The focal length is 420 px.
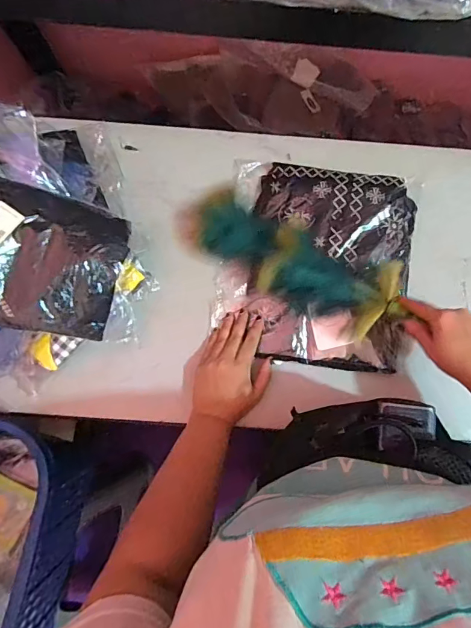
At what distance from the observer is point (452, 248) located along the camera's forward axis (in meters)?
0.579

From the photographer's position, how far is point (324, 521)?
25.3 cm

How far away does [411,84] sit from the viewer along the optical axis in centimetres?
104.0

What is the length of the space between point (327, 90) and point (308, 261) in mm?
653

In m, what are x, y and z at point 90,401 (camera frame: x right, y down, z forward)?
(-0.187, 0.115, 0.595)

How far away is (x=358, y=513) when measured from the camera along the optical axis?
0.257 meters

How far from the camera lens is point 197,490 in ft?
1.466

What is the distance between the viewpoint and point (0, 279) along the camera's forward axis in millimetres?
514

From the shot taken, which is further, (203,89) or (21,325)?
(203,89)

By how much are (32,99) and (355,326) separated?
100.6 cm

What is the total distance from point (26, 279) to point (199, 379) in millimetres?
233

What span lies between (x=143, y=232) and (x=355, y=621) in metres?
0.535

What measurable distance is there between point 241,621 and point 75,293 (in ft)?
1.368

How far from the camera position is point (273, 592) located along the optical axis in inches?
8.48

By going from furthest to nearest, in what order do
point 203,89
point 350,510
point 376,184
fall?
point 203,89 > point 376,184 > point 350,510

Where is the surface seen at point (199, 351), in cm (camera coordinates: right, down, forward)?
(-4.5, 4.9, 58.5)

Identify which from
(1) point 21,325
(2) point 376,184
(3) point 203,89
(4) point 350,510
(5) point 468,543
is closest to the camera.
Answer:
(5) point 468,543

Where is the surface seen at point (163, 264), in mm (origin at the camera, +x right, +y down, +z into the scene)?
(-99, -73, 626)

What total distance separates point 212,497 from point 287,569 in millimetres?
248

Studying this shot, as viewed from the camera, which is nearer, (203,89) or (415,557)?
(415,557)

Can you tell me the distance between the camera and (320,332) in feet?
1.838

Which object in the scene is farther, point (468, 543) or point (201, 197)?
point (201, 197)

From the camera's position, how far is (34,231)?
0.526m
